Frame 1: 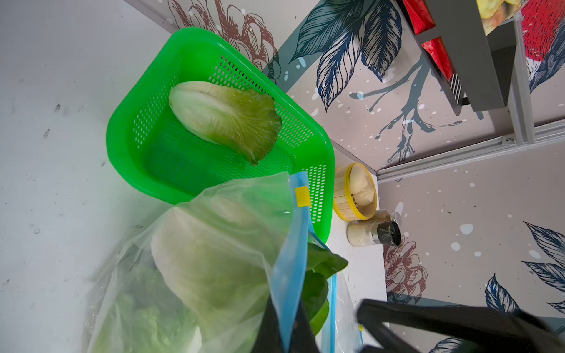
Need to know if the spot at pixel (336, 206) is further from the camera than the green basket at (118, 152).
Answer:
Yes.
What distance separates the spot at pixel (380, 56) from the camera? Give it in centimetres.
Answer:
45.6 cm.
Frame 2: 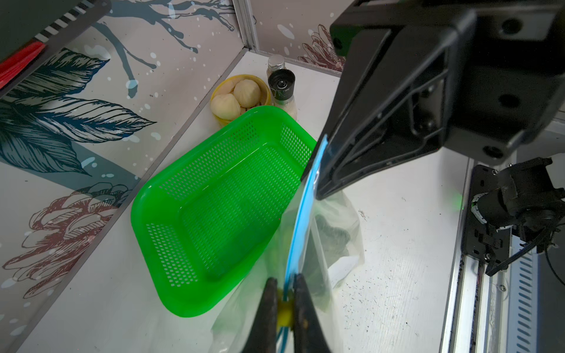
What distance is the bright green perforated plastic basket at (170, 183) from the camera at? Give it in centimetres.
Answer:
43.1 cm.
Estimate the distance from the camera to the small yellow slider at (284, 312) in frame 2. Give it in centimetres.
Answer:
8.1 cm.
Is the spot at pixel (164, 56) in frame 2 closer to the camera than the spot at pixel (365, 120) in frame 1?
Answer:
Yes.
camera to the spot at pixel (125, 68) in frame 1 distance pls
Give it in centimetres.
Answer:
31.9 cm.
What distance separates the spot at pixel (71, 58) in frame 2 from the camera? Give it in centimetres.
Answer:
37.3 cm.
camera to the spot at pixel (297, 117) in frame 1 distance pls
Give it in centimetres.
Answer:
43.8 cm.
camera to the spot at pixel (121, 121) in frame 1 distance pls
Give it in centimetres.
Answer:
21.7 cm.
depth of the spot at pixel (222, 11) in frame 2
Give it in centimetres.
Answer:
63.8 cm.
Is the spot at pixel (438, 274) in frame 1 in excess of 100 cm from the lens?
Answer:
No.
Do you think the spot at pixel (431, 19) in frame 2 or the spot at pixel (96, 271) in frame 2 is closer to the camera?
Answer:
The spot at pixel (431, 19) in frame 2.
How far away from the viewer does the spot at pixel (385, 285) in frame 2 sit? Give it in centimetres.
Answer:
38.1 cm.
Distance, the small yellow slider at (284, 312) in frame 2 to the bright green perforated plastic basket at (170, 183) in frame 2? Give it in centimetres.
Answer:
42.7 cm.
